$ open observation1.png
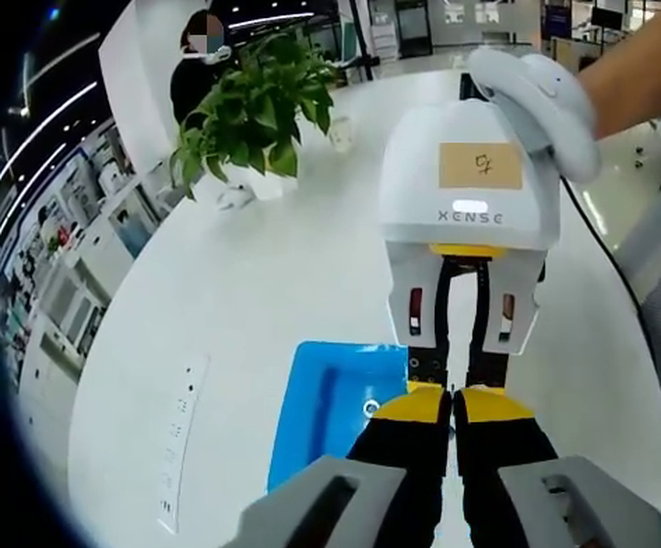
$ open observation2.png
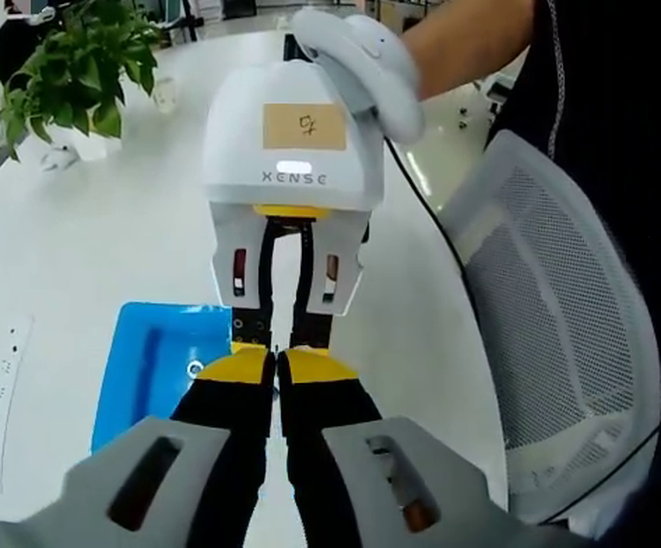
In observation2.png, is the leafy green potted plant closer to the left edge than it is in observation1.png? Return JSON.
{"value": "yes"}
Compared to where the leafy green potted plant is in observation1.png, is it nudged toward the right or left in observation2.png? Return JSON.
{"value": "left"}
